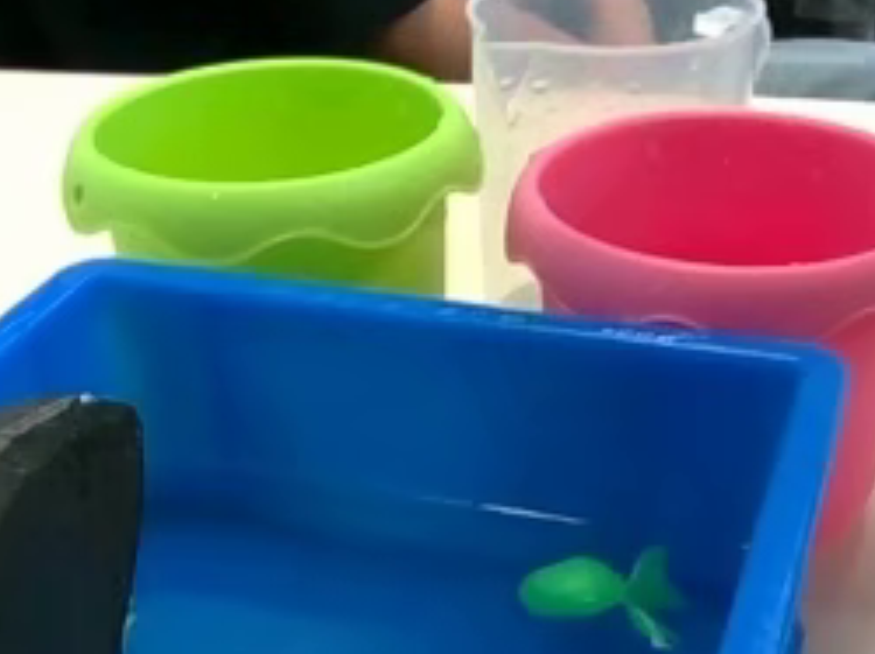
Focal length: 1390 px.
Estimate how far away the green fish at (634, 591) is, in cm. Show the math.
Actual span ≈ 3.4 cm
Edges: (547, 567), (682, 604)
Span in pixels = √((682 - 547)² + (604 - 567)²) = 140 px
Distance from the camera = focal length · actual span / span in pixels = 1390 · 3.4 / 140 = 33.8 cm
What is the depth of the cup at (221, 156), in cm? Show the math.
Actual span ≈ 11.2 cm
Edges: (79, 139), (475, 188)
Span in pixels = √((475 - 79)² + (188 - 139)²) = 399 px
Distance from the camera = focal length · actual span / span in pixels = 1390 · 11.2 / 399 = 39.0 cm
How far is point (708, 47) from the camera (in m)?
0.425
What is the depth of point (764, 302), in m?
0.316
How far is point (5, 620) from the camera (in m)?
0.070
